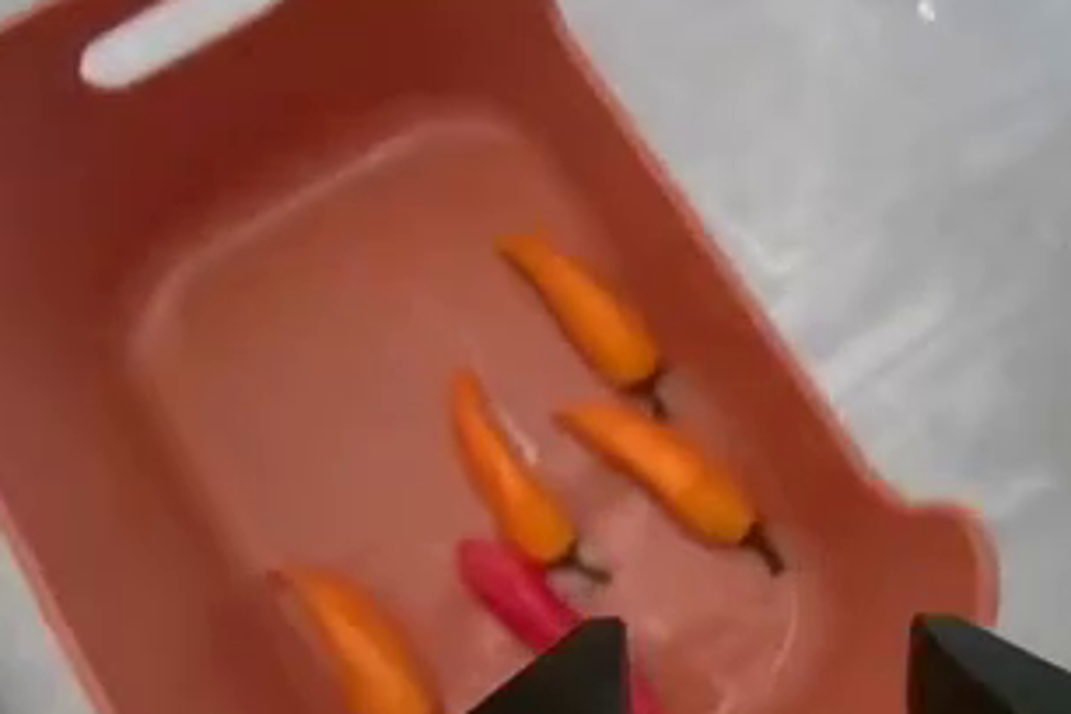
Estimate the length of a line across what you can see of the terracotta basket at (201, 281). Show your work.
Real span ≈ 14.4 cm
Edges: (60, 629), (721, 262)
Span in the image = √((721 - 60)² + (629 - 262)²) = 756 px
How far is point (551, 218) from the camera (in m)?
0.289
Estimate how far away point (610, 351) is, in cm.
27.3
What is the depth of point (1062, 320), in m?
0.288
